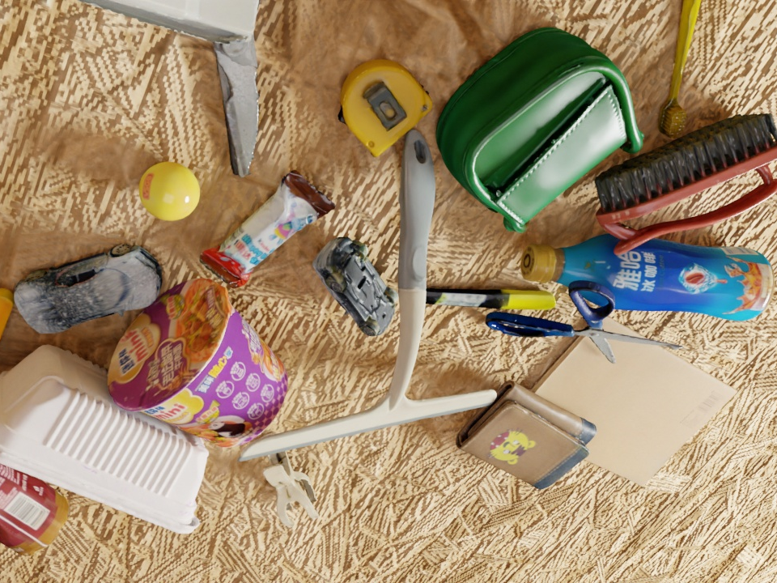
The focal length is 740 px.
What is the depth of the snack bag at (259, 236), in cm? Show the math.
Edge pixels: (217, 275), (313, 186)
Real size parallel to the image plane ≈ 9.7 cm
Size in the image = sqrt((313 - 217)^2 + (275 - 186)^2) = 131 px
Distance = focal length * real size / size in the image = 740 * 9.7 / 131 = 54.8 cm
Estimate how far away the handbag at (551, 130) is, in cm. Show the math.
Edge pixels: (454, 177), (616, 65)
Real size parallel to the image plane ≈ 14.2 cm
Size in the image = sqrt((616 - 454)^2 + (177 - 65)^2) = 197 px
Distance = focal length * real size / size in the image = 740 * 14.2 / 197 = 53.3 cm
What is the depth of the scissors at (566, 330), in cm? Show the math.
Edge pixels: (486, 318), (681, 346)
Real size parallel to the image plane ≈ 16.7 cm
Size in the image = sqrt((681 - 486)^2 + (346 - 318)^2) = 197 px
Distance = focal length * real size / size in the image = 740 * 16.7 / 197 = 62.7 cm
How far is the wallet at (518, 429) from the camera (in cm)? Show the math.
Edge pixels: (481, 412), (578, 463)
Real size parallel to the image plane ≈ 10.6 cm
Size in the image = sqrt((578 - 481)^2 + (463 - 412)^2) = 110 px
Distance = focal length * real size / size in the image = 740 * 10.6 / 110 = 71.3 cm
